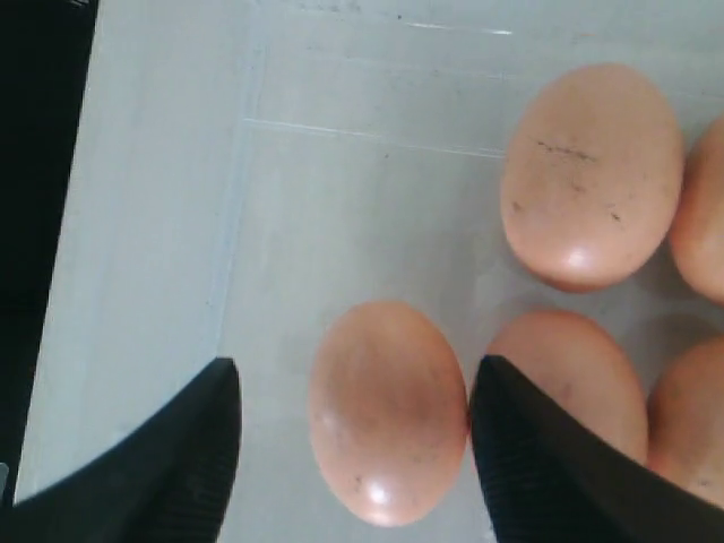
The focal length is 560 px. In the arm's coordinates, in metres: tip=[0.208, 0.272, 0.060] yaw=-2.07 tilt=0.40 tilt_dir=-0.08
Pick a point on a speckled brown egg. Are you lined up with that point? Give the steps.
Speckled brown egg: at (697, 229)
Spot straight below the gripper: (366, 383)
Gap right in the image ≈ 0.079 m
Gap up in the image ≈ 0.039 m
Image right, in the arm's axes = (cos(yaw), sin(yaw)) = (cos(-2.07), sin(-2.07)) = (-0.479, -0.878)
Image up, in the arm's axes = (-sin(yaw), cos(yaw)) = (0.878, -0.479)
Move = gap right * image right + gap up * image up = 0.079 * (-0.479, -0.878) + 0.039 * (0.878, -0.479) = (-0.004, -0.088) m
Goal = tip + move = (0.208, 0.272) + (-0.004, -0.088) = (0.204, 0.184) m
Length of the move = sqrt((-0.004)^2 + (-0.088)^2) = 0.088 m
Lined up (within 0.02 m)? 0.088 >= 0.02, so no
